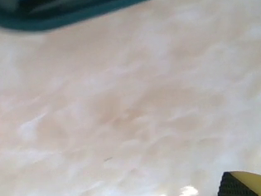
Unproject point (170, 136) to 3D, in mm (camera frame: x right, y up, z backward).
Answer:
(30, -28, -257)

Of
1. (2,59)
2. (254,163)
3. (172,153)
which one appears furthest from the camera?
(254,163)

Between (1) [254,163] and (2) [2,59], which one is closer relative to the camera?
(2) [2,59]

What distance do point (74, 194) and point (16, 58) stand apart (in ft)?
0.344

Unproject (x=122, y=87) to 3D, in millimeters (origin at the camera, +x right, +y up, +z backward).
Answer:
(-6, 8, -241)

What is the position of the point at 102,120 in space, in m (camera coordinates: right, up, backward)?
(-0.021, -0.016, -0.238)

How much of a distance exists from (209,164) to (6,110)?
6.28 inches

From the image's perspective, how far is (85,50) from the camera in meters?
0.229

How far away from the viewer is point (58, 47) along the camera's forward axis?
0.222 metres

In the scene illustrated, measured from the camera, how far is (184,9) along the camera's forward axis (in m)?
0.252

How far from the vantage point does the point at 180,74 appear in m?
0.255

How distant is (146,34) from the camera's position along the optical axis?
0.243 meters

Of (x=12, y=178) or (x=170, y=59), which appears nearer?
(x=12, y=178)

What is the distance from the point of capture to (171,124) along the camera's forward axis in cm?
25.6

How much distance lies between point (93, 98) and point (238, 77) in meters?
0.118

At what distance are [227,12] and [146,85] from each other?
0.288ft

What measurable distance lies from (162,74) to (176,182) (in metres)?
0.082

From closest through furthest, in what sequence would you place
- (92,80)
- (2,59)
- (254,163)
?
(2,59) → (92,80) → (254,163)

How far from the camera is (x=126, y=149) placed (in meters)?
0.246

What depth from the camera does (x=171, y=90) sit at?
0.254 meters

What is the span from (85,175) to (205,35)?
0.138 m

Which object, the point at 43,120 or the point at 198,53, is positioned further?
the point at 198,53

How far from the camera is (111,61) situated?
236mm
